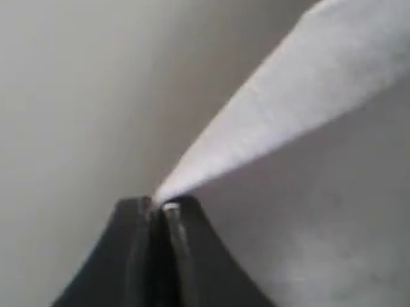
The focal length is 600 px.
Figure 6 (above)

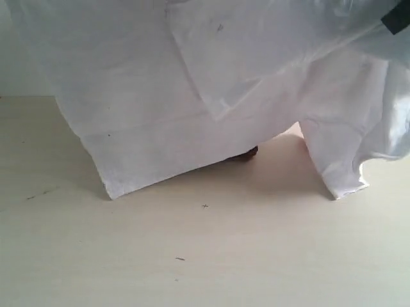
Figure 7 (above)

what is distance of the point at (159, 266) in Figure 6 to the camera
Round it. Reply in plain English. Roughly 0.11 m from the viewpoint.
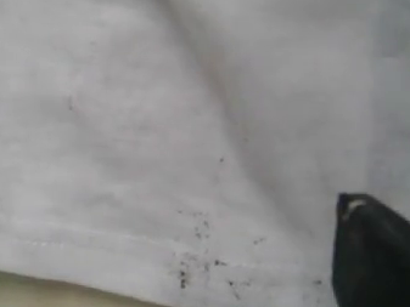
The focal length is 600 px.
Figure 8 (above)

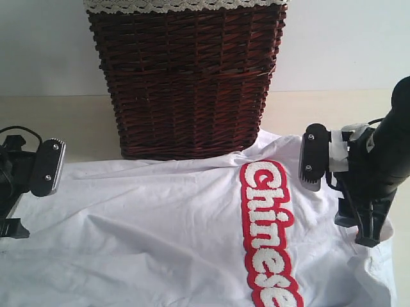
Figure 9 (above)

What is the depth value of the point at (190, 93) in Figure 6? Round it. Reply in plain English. I'd estimate 0.43 m.
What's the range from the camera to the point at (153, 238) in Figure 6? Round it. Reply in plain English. Maybe 0.10 m.
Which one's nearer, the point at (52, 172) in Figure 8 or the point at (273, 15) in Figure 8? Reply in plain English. The point at (273, 15) in Figure 8 is nearer the lens.
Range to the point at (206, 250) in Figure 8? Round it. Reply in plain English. Approximately 0.19 m.
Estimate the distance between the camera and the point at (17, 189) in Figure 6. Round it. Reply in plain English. It's about 0.43 m away.
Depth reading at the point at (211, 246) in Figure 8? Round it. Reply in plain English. Roughly 0.19 m from the viewpoint.
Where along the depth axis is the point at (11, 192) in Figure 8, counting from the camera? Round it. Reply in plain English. It's 0.20 m away.
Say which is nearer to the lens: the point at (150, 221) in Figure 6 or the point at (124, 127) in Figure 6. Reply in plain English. The point at (150, 221) in Figure 6, I think.
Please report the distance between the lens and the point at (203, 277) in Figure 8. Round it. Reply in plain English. I'd estimate 0.19 m.
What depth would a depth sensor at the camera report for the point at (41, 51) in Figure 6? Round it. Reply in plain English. Estimated at 0.41 m.
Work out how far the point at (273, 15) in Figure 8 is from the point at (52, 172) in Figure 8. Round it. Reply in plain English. That's roughly 0.09 m.
